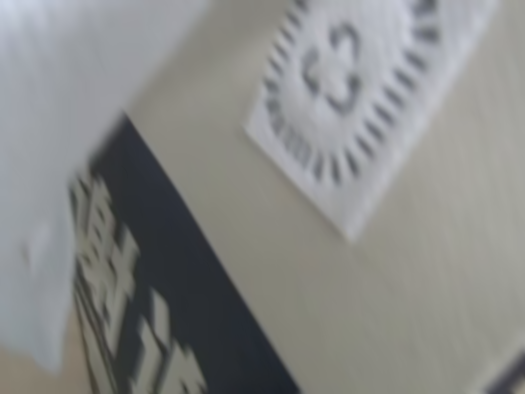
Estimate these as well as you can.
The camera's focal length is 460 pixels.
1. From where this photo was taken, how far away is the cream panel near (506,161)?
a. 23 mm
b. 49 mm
b
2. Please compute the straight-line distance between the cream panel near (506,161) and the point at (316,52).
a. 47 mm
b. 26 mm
b
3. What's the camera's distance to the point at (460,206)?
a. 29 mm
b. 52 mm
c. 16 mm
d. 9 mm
b
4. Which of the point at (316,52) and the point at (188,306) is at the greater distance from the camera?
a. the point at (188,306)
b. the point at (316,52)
a
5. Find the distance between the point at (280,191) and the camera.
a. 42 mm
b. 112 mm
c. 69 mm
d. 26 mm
c
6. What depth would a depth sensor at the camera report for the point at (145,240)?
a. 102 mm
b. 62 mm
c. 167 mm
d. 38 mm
a
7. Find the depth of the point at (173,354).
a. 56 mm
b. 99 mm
b
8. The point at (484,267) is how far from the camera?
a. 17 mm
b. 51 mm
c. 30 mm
b
